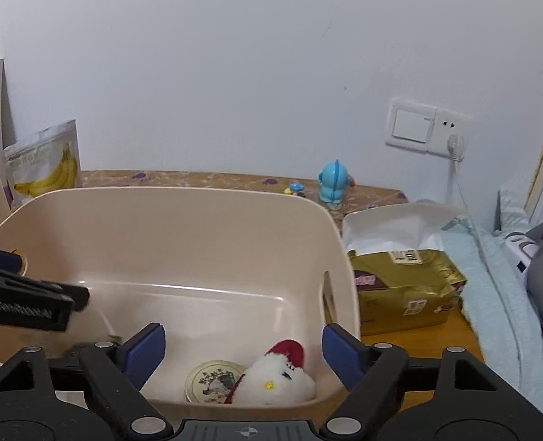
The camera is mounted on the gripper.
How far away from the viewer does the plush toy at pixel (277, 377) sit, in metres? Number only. 0.196
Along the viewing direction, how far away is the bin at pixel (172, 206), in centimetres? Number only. 30.4
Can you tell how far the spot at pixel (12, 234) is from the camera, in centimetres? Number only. 24.6
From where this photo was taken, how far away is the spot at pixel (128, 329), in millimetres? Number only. 294
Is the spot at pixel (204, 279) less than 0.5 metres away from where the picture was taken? yes
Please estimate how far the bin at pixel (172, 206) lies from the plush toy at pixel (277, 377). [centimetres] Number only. 18.5
